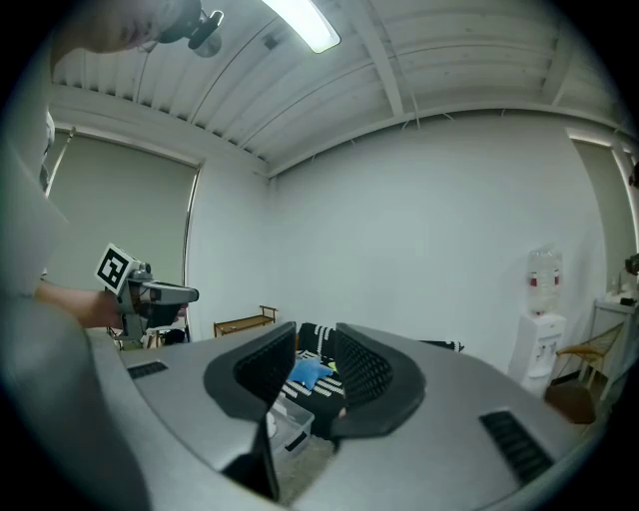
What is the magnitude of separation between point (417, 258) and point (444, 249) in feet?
0.769

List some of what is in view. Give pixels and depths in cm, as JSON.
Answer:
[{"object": "blue star pillow", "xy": [307, 371], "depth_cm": 95.1}]

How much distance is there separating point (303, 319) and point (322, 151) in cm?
216.5

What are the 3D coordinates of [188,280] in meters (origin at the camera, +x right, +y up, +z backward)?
(-1.326, -0.327, -1.242)

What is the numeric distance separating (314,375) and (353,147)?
2.276 metres

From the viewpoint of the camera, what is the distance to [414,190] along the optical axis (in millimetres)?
1154

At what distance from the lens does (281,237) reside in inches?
80.27

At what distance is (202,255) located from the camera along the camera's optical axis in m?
1.394

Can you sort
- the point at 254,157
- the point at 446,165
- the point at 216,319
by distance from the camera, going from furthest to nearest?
1. the point at 254,157
2. the point at 216,319
3. the point at 446,165

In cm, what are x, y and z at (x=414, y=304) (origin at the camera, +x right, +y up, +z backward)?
(80.5, -46.4, -108.1)

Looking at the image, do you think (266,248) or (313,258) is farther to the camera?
(266,248)

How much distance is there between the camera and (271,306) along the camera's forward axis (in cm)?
200.4

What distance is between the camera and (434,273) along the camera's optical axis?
101.9 centimetres

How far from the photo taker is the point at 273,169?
204.6cm

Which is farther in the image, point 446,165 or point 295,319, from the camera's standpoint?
point 295,319

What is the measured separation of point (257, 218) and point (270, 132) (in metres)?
1.150

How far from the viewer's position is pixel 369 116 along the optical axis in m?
1.233

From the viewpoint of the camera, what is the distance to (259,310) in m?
1.903
